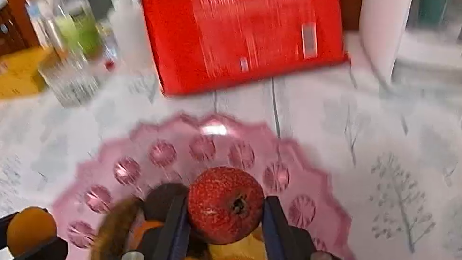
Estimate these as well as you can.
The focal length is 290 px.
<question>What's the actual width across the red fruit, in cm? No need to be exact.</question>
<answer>about 3 centimeters</answer>
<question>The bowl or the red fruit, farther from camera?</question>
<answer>the bowl</answer>
